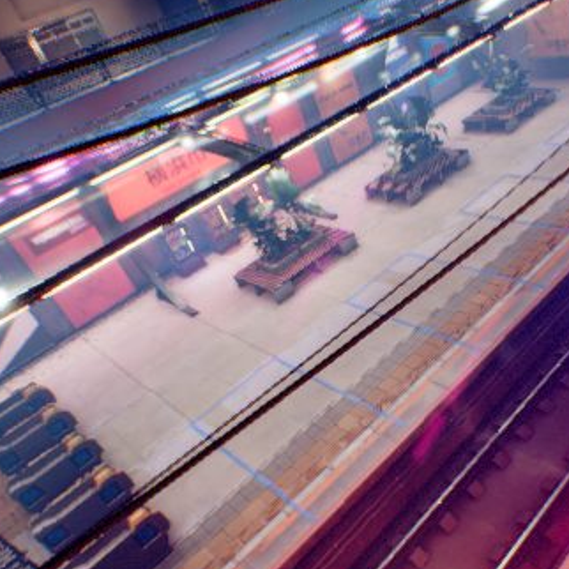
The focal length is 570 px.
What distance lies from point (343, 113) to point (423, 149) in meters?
13.1

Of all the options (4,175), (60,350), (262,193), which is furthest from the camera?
(262,193)

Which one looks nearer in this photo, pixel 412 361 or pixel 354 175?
pixel 412 361

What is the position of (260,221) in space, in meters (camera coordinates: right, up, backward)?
(-0.60, 2.00, -19.75)

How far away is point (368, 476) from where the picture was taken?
39.7 ft

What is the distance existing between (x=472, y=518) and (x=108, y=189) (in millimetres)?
15852

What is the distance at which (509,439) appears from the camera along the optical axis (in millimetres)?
12745

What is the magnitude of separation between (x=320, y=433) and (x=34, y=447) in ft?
27.0

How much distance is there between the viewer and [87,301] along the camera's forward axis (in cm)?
2349

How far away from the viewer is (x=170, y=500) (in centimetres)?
1393

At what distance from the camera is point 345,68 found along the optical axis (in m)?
27.9

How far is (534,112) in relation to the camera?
2634 cm

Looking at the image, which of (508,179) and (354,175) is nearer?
(508,179)

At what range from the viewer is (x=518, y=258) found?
16758 millimetres

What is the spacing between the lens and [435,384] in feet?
44.8

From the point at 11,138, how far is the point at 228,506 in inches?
584

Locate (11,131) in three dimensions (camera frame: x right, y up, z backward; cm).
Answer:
(-860, 483, -2137)

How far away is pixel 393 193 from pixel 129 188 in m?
10.2

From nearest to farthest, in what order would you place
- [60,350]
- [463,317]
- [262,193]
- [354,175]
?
[463,317] → [60,350] → [262,193] → [354,175]

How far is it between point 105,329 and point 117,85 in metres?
8.92

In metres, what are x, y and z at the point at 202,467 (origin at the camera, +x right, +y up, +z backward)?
(-1.95, -4.65, -14.48)

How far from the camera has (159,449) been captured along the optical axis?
51.7 ft

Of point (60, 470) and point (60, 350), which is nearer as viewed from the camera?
point (60, 470)
